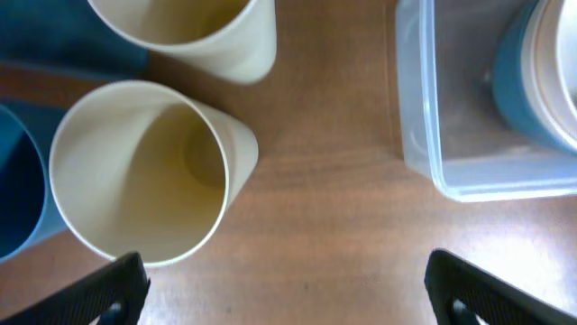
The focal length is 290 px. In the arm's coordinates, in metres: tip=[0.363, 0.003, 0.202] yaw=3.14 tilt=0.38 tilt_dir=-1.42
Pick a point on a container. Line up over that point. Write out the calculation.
Container: at (483, 163)
Going straight down, the gripper lands at: (300, 180)
Error right in the picture ≈ 0.186 m
Error up in the picture ≈ 0.020 m
Picture right, in the arm's axes = (cos(yaw), sin(yaw)) = (cos(3.14), sin(3.14)) = (-1.000, 0.002)
Picture up, in the arm's axes = (-sin(yaw), cos(yaw)) = (-0.002, -1.000)
Move = error right * picture right + error up * picture up = 0.186 * (-1.000, 0.002) + 0.020 * (-0.002, -1.000) = (-0.186, -0.020) m
Goal = tip + move = (0.363, 0.003) + (-0.186, -0.020) = (0.177, -0.017) m
Distance to move = sqrt((-0.186)^2 + (-0.020)^2) = 0.187 m
Lined up already (within 0.02 m)? 0.187 >= 0.02, so no
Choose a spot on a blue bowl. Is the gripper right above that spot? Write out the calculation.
Blue bowl: at (41, 224)
Going straight down, the gripper lands at: (300, 180)
Error right in the picture ≈ -0.129 m
Error up in the picture ≈ -0.003 m
Picture right, in the arm's axes = (cos(yaw), sin(yaw)) = (cos(3.14), sin(3.14)) = (-1.000, 0.002)
Picture up, in the arm's axes = (-sin(yaw), cos(yaw)) = (-0.002, -1.000)
Move = error right * picture right + error up * picture up = -0.129 * (-1.000, 0.002) + (-0.003) * (-0.002, -1.000) = (0.129, 0.003) m
Goal = tip + move = (0.363, 0.003) + (0.129, 0.003) = (0.492, 0.006) m
Distance to move = sqrt(0.129^2 + 0.003^2) = 0.129 m
Lined up (within 0.02 m)? 0.129 >= 0.02, so no
